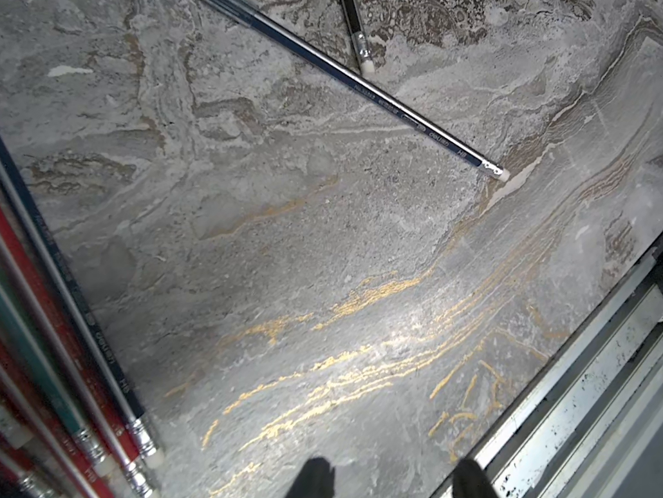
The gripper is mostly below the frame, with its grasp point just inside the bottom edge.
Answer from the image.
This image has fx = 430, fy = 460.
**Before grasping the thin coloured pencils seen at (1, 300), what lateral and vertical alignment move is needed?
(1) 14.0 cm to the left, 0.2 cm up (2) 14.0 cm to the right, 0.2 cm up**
1

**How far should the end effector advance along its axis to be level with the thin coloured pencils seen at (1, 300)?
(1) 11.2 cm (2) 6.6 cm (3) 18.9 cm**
2

